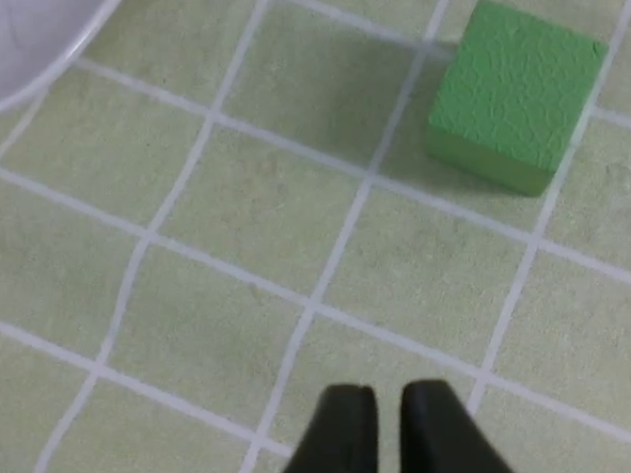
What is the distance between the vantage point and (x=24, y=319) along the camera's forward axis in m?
0.270

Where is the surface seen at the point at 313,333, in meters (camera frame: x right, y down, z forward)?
(-0.001, 0.026, 0.261)

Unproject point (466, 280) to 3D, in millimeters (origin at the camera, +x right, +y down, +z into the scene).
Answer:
(40, 12, 259)

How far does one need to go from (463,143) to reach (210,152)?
7.5 centimetres

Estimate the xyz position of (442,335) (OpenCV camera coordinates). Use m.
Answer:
(0.034, 0.026, 0.257)

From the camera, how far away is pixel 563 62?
0.230 metres

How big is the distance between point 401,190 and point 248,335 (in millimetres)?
58

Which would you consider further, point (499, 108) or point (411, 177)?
point (411, 177)

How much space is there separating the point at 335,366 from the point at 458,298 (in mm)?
38

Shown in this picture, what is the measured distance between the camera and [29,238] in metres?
0.273

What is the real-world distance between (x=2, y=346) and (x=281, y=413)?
7.9 cm

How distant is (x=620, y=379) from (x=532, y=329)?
0.084 feet

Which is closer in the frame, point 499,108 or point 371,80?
point 499,108

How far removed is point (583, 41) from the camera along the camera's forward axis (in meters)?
0.230

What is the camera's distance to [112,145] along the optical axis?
275mm

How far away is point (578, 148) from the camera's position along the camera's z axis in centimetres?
26.2

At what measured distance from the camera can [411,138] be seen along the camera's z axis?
0.876 ft

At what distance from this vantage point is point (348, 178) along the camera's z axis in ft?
0.876

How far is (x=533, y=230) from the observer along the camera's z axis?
10.23 inches

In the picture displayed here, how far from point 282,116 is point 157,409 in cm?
8.7

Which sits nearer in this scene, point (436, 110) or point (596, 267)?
point (436, 110)
